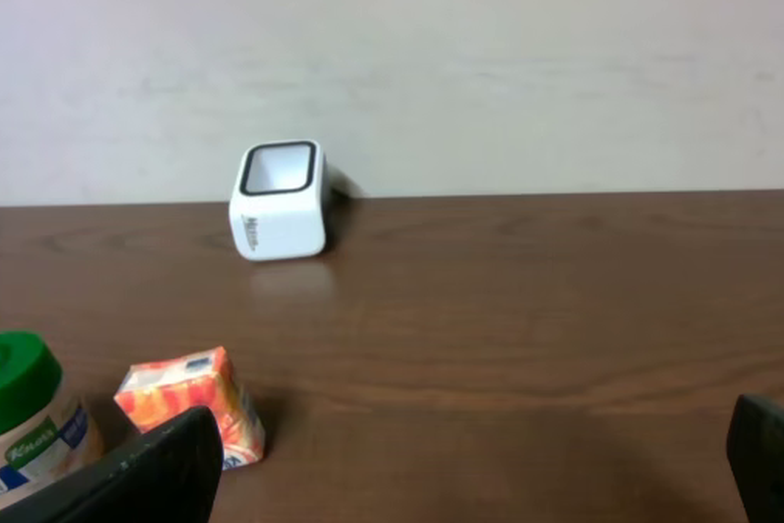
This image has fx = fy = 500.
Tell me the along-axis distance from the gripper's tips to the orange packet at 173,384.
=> 0.133 m
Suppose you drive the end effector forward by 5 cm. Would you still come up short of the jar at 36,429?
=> Yes
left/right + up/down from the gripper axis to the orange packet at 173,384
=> 0.150 m to the left, 0.090 m down
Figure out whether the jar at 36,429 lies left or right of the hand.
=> Left
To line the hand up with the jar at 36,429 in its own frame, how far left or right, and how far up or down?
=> 0.225 m to the left, 0.114 m down
